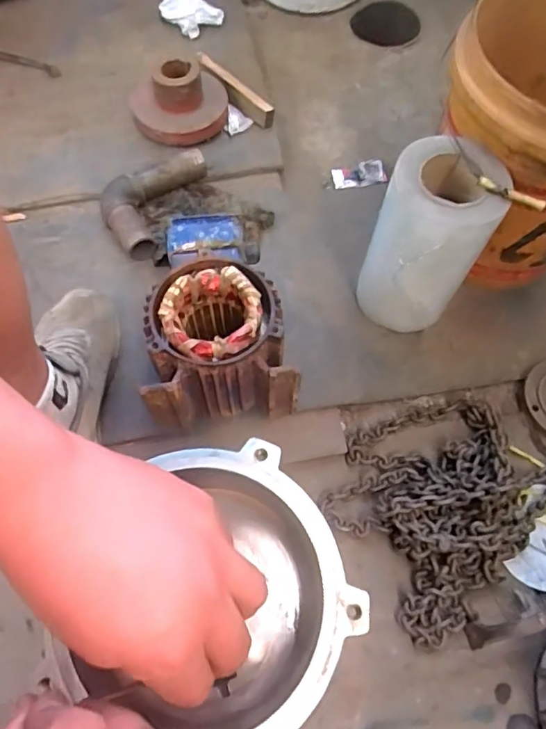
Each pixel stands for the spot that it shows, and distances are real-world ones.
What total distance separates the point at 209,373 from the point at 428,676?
0.445m

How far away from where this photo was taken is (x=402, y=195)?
0.615 m

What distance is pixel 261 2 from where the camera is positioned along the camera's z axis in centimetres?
108.5

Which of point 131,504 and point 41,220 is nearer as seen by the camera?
point 131,504

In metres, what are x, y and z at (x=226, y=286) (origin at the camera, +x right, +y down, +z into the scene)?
(-0.055, -0.092, 0.632)

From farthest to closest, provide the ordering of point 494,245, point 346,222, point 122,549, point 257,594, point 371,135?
1. point 371,135
2. point 346,222
3. point 494,245
4. point 257,594
5. point 122,549

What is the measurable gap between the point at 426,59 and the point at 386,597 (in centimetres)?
95.3

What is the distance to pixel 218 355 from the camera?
0.596 meters

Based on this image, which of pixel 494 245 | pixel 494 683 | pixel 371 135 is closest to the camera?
pixel 494 683

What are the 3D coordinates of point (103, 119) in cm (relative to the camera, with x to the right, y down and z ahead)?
(-30.6, -44.0, 97.1)

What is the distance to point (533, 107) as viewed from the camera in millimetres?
583

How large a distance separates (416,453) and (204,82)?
0.711m

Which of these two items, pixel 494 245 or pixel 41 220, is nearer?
pixel 494 245

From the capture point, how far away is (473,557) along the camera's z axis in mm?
676

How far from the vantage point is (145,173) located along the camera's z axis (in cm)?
86.8

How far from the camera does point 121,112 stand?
96.0 centimetres

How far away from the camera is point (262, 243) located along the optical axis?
875mm

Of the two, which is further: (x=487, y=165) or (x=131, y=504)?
(x=487, y=165)

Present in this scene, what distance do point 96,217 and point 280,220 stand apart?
0.305 metres

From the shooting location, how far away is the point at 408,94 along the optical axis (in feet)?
3.266

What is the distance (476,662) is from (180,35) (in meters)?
1.137

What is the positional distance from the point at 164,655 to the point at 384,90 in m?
1.063

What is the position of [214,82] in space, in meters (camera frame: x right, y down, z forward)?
(-0.102, -0.491, 0.940)
